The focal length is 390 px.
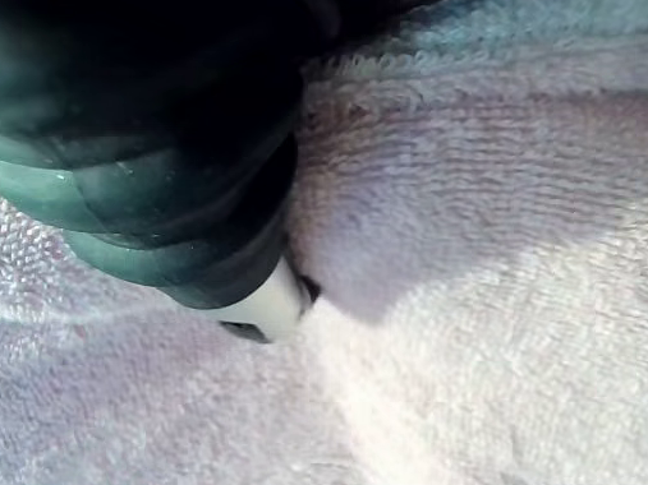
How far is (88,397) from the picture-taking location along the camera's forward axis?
111 millimetres

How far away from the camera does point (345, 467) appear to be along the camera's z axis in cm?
12.5

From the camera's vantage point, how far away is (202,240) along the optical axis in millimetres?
65

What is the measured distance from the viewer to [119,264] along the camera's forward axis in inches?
2.64

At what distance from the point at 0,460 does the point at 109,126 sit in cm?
10.8

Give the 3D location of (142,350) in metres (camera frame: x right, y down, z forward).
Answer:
(-0.051, 0.030, 0.111)

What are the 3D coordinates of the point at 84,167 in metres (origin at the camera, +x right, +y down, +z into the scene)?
(-0.036, -0.011, 0.059)

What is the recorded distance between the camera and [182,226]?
0.214ft

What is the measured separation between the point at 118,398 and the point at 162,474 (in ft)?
0.10

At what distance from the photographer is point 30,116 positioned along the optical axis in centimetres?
4.7

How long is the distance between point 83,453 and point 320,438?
0.07 m

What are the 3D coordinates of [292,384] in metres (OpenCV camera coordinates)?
(-0.010, 0.044, 0.121)

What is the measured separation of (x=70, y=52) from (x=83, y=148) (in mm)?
16

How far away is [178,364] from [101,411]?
2.4 centimetres

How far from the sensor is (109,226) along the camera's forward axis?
0.06 meters

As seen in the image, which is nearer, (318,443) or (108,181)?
(108,181)

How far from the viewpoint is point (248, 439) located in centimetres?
12.3

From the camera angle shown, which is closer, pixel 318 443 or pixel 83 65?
pixel 83 65

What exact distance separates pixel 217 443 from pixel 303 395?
3.1 cm

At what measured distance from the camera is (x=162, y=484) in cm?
12.6
